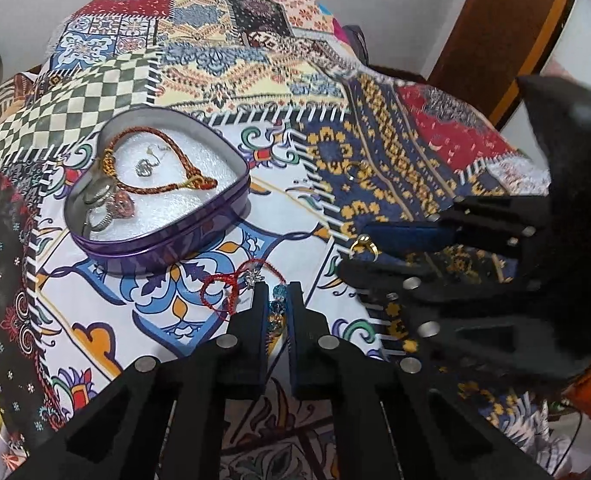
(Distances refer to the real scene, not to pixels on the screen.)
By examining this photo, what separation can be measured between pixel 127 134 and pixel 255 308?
0.132 meters

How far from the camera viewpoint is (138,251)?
106 millimetres

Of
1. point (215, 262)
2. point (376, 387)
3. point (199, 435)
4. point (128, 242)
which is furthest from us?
point (215, 262)

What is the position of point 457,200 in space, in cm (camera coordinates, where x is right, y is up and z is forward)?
(10.8, 2.5, 15.1)

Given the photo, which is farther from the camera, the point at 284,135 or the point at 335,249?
the point at 284,135

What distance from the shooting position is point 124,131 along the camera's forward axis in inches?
5.05

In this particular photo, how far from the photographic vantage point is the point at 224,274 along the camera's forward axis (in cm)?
13.3

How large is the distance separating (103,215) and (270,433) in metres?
0.129

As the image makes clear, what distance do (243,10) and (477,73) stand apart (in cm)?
170.0

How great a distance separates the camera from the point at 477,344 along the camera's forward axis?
0.077 m

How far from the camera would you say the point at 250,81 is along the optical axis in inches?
7.66

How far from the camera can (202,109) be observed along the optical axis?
0.178 m

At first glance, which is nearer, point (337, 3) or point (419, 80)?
point (337, 3)

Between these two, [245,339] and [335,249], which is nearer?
[245,339]

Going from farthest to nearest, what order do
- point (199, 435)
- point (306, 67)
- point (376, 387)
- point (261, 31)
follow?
1. point (261, 31)
2. point (306, 67)
3. point (376, 387)
4. point (199, 435)

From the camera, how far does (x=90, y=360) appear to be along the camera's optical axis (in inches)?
3.51

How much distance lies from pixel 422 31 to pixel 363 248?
2.161 meters

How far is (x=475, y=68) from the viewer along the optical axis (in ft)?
3.996

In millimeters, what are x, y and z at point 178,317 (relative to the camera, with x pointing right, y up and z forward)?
(-54, -37, 111)

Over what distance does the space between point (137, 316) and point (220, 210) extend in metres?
0.068

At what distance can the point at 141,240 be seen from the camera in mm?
103

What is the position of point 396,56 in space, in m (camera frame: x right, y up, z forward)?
(0.798, 1.378, 1.554)

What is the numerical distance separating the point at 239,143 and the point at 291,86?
77 mm
